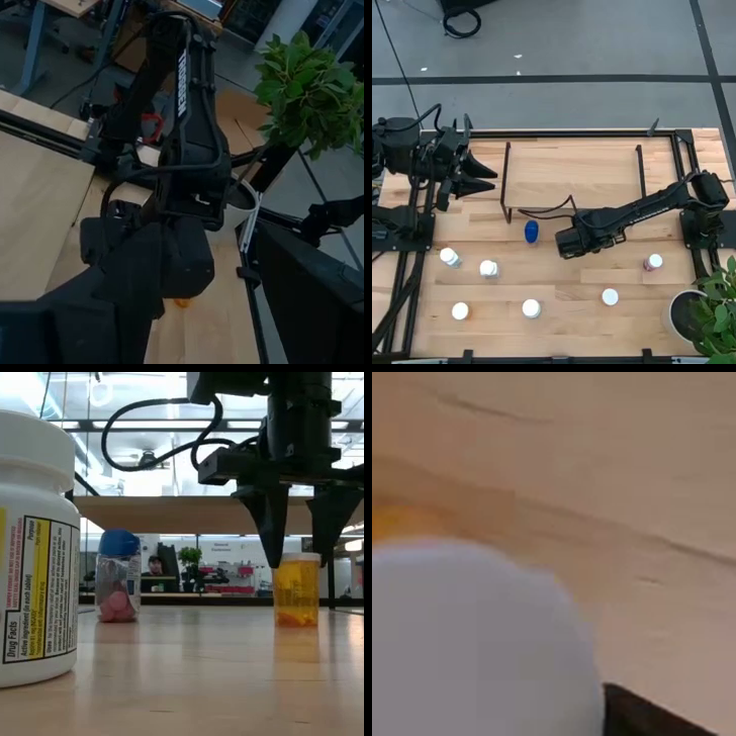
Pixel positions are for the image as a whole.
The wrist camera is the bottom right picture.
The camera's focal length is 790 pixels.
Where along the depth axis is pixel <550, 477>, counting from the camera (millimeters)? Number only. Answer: 162
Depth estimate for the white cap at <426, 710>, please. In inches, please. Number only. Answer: 3.7
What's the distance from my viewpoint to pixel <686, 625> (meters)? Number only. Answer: 0.177
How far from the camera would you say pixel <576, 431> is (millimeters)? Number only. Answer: 162
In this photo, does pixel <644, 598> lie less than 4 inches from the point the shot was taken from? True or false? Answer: false
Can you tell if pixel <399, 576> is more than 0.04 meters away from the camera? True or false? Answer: true
